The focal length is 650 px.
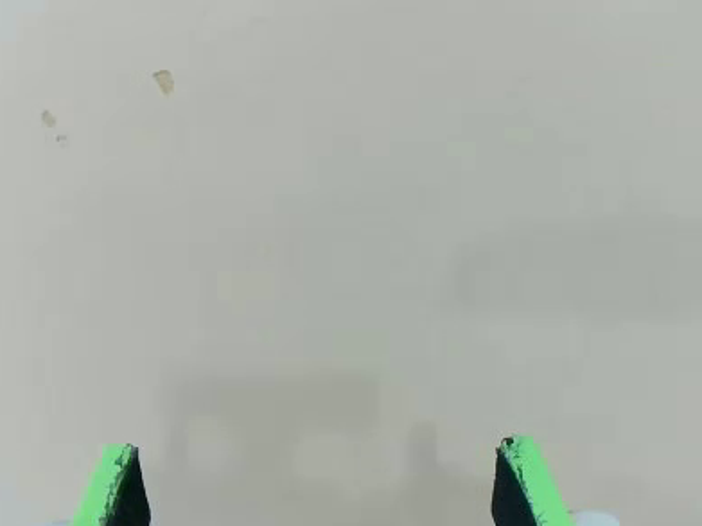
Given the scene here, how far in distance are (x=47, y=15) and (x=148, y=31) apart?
2.15 inches

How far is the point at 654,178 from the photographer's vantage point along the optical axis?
258 mm

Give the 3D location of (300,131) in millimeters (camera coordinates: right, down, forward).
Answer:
(-20, -53, 261)

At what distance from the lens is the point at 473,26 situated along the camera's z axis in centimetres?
26.6

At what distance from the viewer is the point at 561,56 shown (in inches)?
10.43

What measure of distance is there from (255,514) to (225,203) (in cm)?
12.5

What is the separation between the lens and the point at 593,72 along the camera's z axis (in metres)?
0.264

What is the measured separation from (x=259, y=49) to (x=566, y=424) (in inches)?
7.89

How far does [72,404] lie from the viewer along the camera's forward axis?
9.72 inches

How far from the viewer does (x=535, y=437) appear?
24.5cm

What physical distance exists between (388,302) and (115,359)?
0.368ft

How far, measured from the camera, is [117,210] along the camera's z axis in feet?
0.844

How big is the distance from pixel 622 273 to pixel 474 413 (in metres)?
0.084

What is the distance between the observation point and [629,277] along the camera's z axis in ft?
0.830

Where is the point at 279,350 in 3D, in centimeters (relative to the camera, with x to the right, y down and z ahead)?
(-2.8, 3.4, 25.0)

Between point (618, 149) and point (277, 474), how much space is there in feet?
0.636

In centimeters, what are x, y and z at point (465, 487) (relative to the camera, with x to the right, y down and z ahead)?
(4.6, 8.8, 24.3)

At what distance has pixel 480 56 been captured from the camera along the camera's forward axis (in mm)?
265
